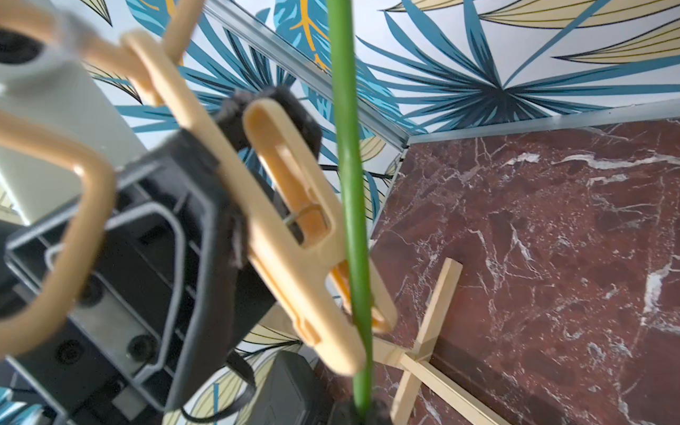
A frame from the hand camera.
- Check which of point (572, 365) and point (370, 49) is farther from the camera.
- Point (370, 49)
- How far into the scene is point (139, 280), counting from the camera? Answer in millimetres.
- Approximately 106 mm
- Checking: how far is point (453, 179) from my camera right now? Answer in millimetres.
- Approximately 573 mm
